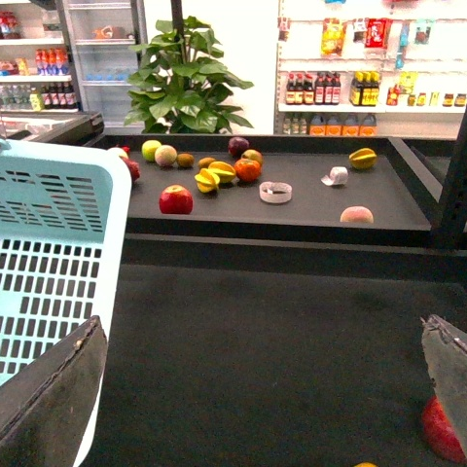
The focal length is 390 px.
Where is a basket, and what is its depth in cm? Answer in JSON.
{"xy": [19, 221], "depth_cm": 47.9}
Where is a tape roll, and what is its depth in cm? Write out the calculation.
Location: (274, 192)
Endpoints: (260, 192), (291, 192)
Size in pixels = 291 - 260 = 31 px
Real size ≈ 9.3 cm
Depth = focal length · real size / size in pixels = 390 · 9.3 / 31 = 117.0 cm
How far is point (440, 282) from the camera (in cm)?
79.2
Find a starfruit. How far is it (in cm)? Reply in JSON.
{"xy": [207, 180], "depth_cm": 121.3}
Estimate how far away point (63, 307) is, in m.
0.511
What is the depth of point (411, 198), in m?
1.131
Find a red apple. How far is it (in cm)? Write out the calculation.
Location: (175, 199)
Endpoints: (160, 199), (192, 199)
Size in pixels = 192 - 160 = 32 px
Real size ≈ 8.7 cm
Depth = focal length · real size / size in pixels = 390 · 8.7 / 32 = 106.0 cm
